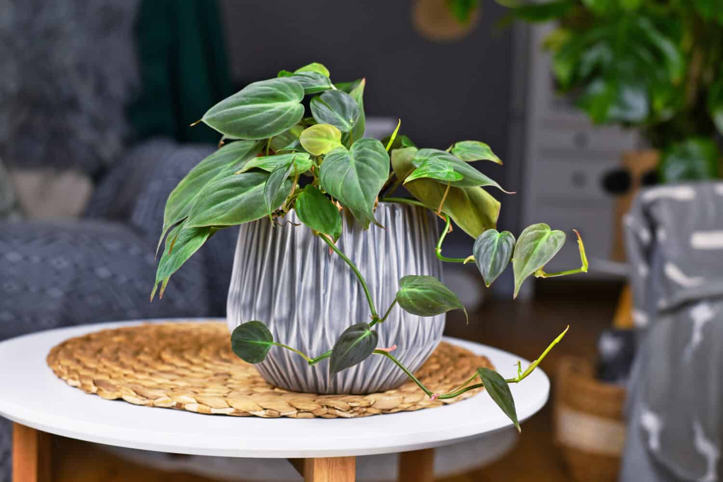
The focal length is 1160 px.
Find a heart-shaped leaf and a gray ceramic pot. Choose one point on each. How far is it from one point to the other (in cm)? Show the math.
Heart-shaped leaf: pixel (204, 177), depth ≈ 96.0 cm
Gray ceramic pot: pixel (335, 296), depth ≈ 92.6 cm
Offset across the image ≈ 14.7 cm
Depth offset = 96.0 − 92.6 = 3.4 cm
Distance = √(offset across the image² + depth offset²) = √(14.7² + 3.4²) = 15.1 cm
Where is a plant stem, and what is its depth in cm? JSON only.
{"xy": [356, 273], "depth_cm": 90.1}
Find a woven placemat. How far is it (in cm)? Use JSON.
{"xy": [228, 376], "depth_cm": 103.2}
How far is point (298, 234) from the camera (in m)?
0.930
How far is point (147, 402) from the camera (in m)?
0.924
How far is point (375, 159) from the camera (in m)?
0.876
